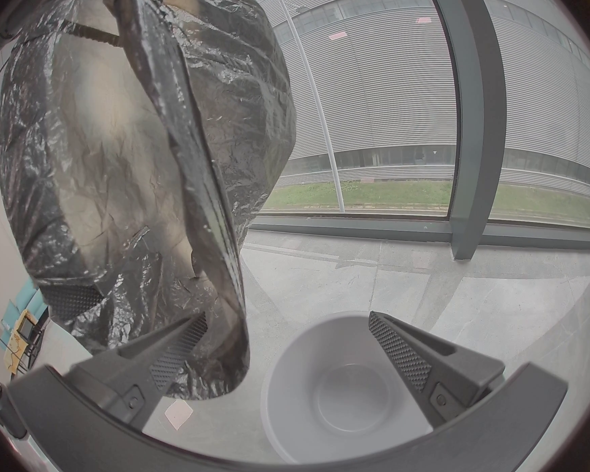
Between the surface at [308, 370] and the surface at [284, 335], the distance is two hundred six millimetres.
Between the surface at [355, 75] and the surface at [289, 263], the distance is six hundred eighty-five millimetres.
Between the surface at [300, 345] and the surface at [310, 277], the distance is three hundred seventy millimetres.
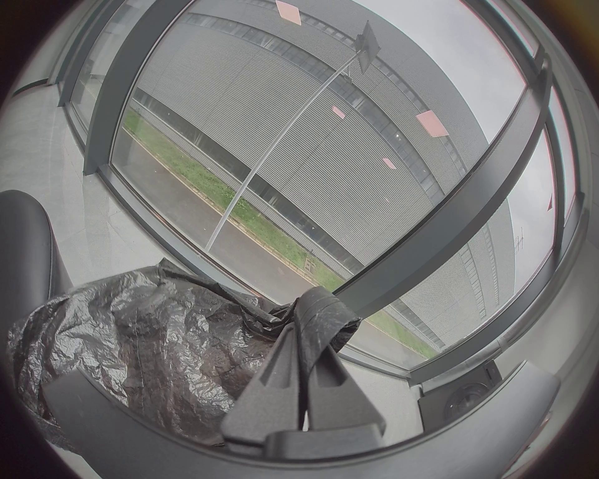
Between the surface at [406, 213] and the surface at [436, 180], the distance is one hundred seventy-two millimetres.
Between the surface at [195, 250] and the surface at [379, 283], the distance is seven hundred eighty-nine millimetres.
Between the surface at [402, 158] and the surface at [374, 273], the distance is four hundred nineteen millimetres.
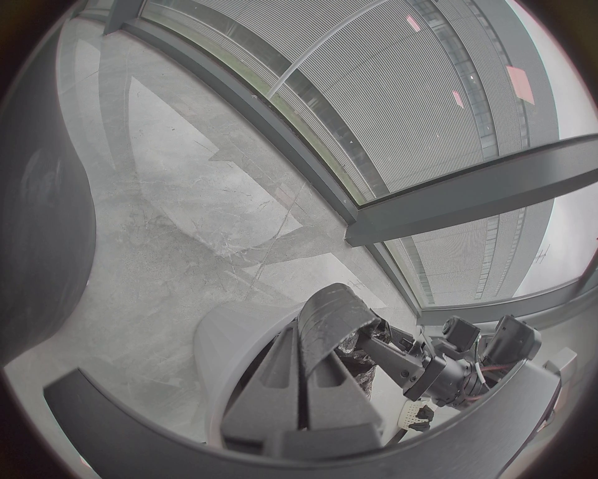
Between the surface at [448, 264] and the surface at [314, 271], the distance is eight hundred forty-six millimetres.
Between the surface at [312, 129] and the surface at [247, 139], the distance is two hundred eighteen millimetres.
Between the surface at [338, 151] and the surface at [362, 99], the distance is one hundred ninety-three millimetres.
